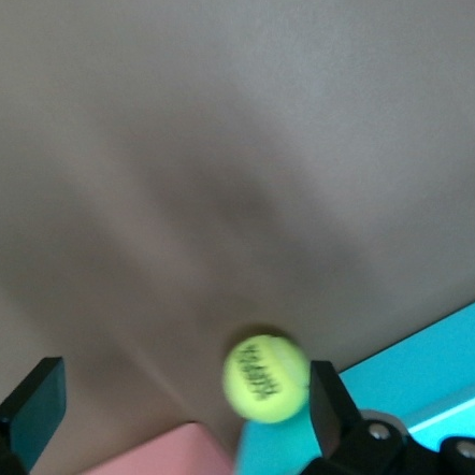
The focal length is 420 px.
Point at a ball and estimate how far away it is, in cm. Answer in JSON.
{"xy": [267, 376], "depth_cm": 33.6}
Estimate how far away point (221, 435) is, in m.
0.41
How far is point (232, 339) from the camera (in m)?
0.37
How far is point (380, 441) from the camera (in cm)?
10.1
